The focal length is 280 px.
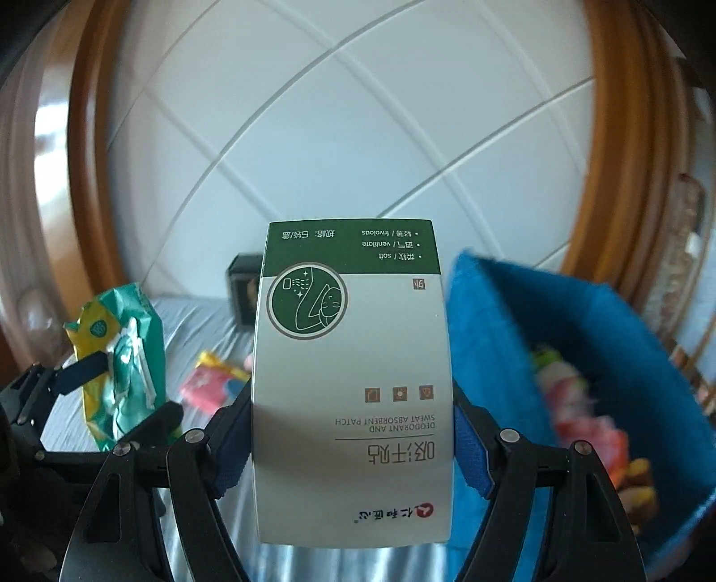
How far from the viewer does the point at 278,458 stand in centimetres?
8.5

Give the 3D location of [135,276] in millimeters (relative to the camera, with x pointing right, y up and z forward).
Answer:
(-769, 101, 748)

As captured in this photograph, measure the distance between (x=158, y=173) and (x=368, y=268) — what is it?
2.669 feet

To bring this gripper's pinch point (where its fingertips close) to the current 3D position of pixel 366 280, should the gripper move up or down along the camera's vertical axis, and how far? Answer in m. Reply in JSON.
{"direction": "up", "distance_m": 0.045}

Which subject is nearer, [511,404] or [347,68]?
[511,404]

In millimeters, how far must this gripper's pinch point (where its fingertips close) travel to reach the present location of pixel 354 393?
38

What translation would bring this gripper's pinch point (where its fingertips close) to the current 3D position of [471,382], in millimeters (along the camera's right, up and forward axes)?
(147, -61, 185)

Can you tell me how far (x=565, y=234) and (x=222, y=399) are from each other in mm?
988

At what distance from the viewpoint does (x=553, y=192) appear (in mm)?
581

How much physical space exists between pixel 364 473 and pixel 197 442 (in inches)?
2.23

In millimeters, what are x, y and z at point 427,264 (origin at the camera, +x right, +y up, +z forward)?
(30, 16, 107)

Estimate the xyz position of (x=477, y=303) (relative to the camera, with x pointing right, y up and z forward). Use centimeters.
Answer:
(17.0, 0.2, 35.2)

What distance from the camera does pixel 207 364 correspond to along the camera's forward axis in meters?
0.508

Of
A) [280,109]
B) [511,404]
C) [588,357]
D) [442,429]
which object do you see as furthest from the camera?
[280,109]

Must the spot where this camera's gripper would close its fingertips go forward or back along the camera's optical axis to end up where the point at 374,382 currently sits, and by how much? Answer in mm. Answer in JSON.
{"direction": "back", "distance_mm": 35}

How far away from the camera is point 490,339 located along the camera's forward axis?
0.290m

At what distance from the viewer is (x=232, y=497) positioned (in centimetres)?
32.4

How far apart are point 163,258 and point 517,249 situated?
1.075 m

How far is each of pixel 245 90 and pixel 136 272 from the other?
2.273 feet

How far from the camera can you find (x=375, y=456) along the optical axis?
0.086 meters

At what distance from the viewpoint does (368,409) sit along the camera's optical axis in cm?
9.1

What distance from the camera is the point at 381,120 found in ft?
1.746

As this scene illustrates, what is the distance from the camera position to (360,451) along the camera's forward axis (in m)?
0.086

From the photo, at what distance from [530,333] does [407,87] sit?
0.625 meters

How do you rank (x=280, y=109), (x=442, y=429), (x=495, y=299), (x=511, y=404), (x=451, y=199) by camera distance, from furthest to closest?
(x=451, y=199) > (x=280, y=109) > (x=495, y=299) > (x=511, y=404) > (x=442, y=429)

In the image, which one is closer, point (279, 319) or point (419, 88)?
point (279, 319)
